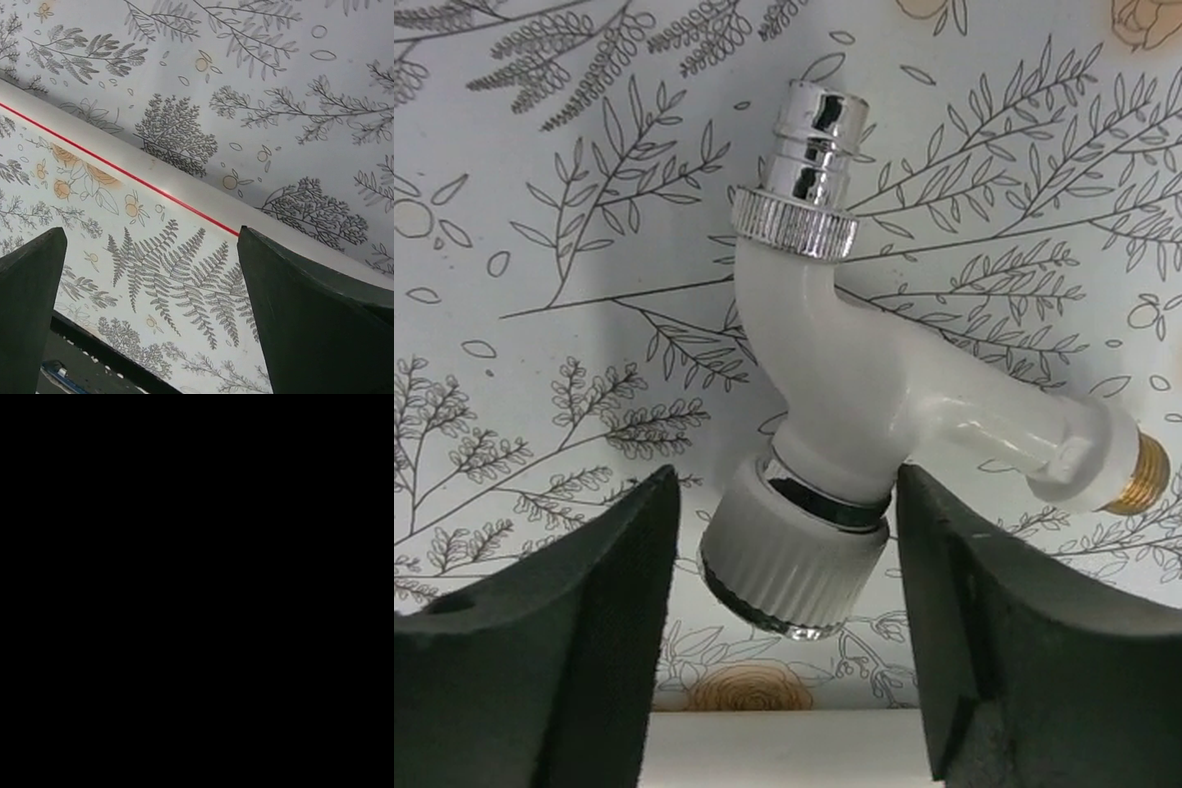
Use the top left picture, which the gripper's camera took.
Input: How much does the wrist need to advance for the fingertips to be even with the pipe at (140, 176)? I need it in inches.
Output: It's 2.3 inches.
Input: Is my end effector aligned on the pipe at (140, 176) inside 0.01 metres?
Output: no
